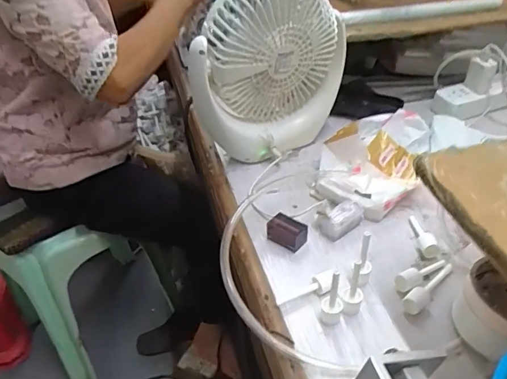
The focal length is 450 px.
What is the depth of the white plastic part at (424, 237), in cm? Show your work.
Edges: (412, 215), (428, 260)
Real size ≈ 5.1 cm
Size in pixels = sqrt((428 - 412)^2 + (260 - 215)^2) = 48 px
Depth = focal length * real size / size in pixels = 450 * 5.1 / 48 = 47.8 cm
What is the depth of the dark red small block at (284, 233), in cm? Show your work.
Edges: (267, 222), (305, 242)
Real size ≈ 4.7 cm
Size in pixels = sqrt((305 - 267)^2 + (242 - 222)^2) = 43 px
Depth = focal length * real size / size in pixels = 450 * 4.7 / 43 = 49.2 cm
